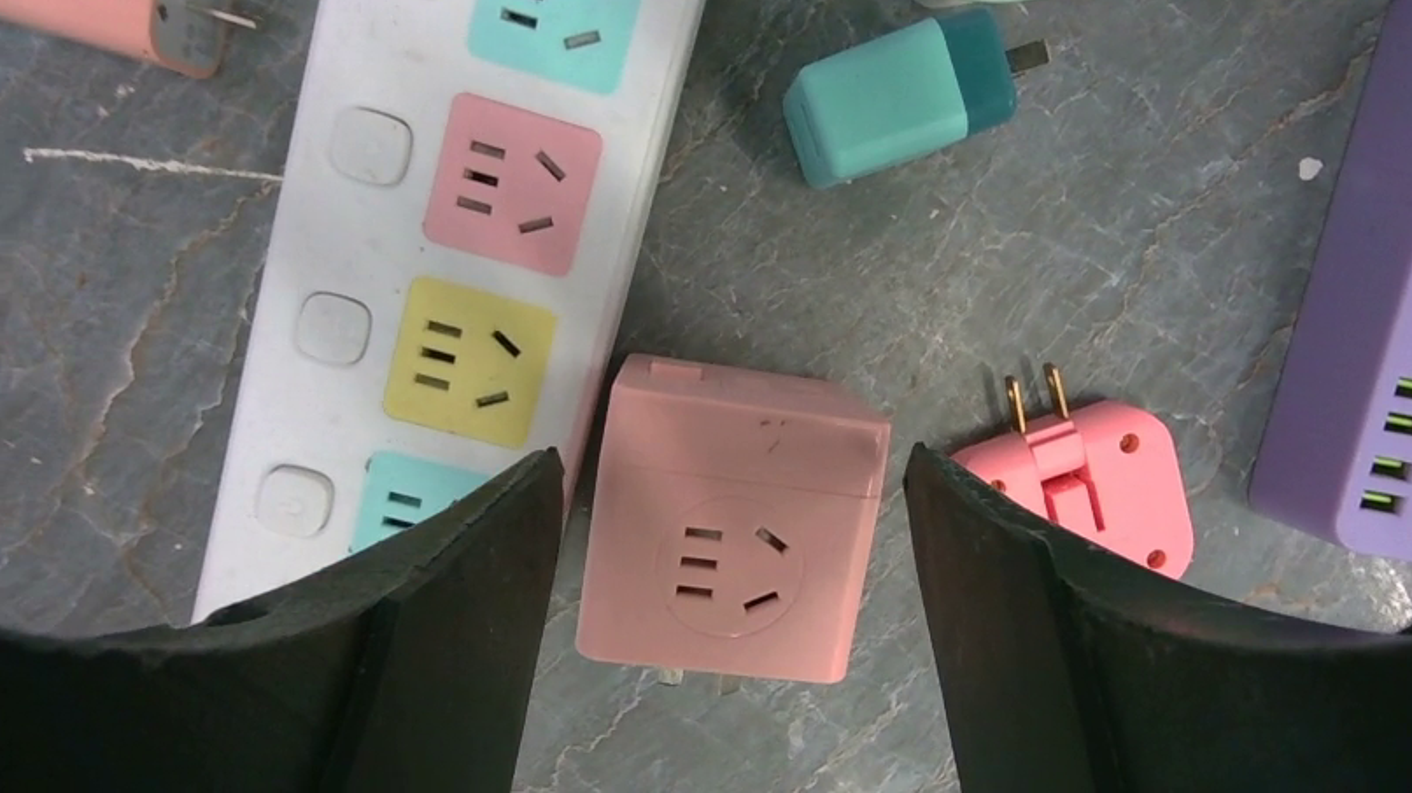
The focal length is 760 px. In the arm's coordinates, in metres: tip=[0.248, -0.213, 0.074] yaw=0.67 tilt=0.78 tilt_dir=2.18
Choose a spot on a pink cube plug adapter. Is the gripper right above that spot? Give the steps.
Pink cube plug adapter: pixel (731, 513)
Spot straight below the gripper: (734, 465)
Offset right in the image ≈ -0.001 m
Offset up in the image ≈ -0.011 m
Image right, in the arm's axes = (cos(yaw), sin(yaw)) = (cos(0.67), sin(0.67)) = (0.784, 0.621)
Image up, in the arm's axes = (-sin(yaw), cos(yaw)) = (-0.621, 0.784)
Move = offset right * image right + offset up * image up = -0.001 * (0.784, 0.621) + (-0.011) * (-0.621, 0.784) = (0.006, -0.009) m
Target = tip + move = (0.248, -0.213) + (0.006, -0.009) = (0.254, -0.222) m
Length of the move = sqrt(0.006^2 + (-0.009)^2) = 0.011 m
Lined up (within 0.02 m)? 0.011 < 0.02, so yes
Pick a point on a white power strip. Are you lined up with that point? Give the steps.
White power strip: pixel (465, 216)
Spot straight below the gripper: (734, 465)
Offset right in the image ≈ -0.059 m
Offset up in the image ≈ 0.051 m
Image right, in the arm's axes = (cos(yaw), sin(yaw)) = (cos(0.67), sin(0.67)) = (0.784, 0.621)
Image up, in the arm's axes = (-sin(yaw), cos(yaw)) = (-0.621, 0.784)
Move = offset right * image right + offset up * image up = -0.059 * (0.784, 0.621) + 0.051 * (-0.621, 0.784) = (-0.078, 0.003) m
Target = tip + move = (0.248, -0.213) + (-0.078, 0.003) = (0.170, -0.210) m
Length of the move = sqrt((-0.078)^2 + 0.003^2) = 0.078 m
Lined up (within 0.02 m)? 0.078 >= 0.02, so no
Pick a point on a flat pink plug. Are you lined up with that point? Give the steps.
Flat pink plug: pixel (1085, 480)
Spot straight below the gripper: (734, 465)
Offset right in the image ≈ 0.101 m
Offset up in the image ≈ -0.017 m
Image right, in the arm's axes = (cos(yaw), sin(yaw)) = (cos(0.67), sin(0.67)) = (0.784, 0.621)
Image up, in the arm's axes = (-sin(yaw), cos(yaw)) = (-0.621, 0.784)
Move = offset right * image right + offset up * image up = 0.101 * (0.784, 0.621) + (-0.017) * (-0.621, 0.784) = (0.090, 0.049) m
Target = tip + move = (0.248, -0.213) + (0.090, 0.049) = (0.338, -0.164) m
Length of the move = sqrt(0.090^2 + 0.049^2) = 0.102 m
Lined up (within 0.02 m)? 0.102 >= 0.02, so no
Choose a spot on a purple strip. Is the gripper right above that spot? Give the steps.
Purple strip: pixel (1376, 356)
Spot straight below the gripper: (734, 465)
Offset right in the image ≈ 0.172 m
Offset up in the image ≈ 0.018 m
Image right, in the arm's axes = (cos(yaw), sin(yaw)) = (cos(0.67), sin(0.67)) = (0.784, 0.621)
Image up, in the arm's axes = (-sin(yaw), cos(yaw)) = (-0.621, 0.784)
Move = offset right * image right + offset up * image up = 0.172 * (0.784, 0.621) + 0.018 * (-0.621, 0.784) = (0.124, 0.121) m
Target = tip + move = (0.248, -0.213) + (0.124, 0.121) = (0.372, -0.092) m
Length of the move = sqrt(0.124^2 + 0.121^2) = 0.173 m
Lined up (within 0.02 m)? 0.173 >= 0.02, so no
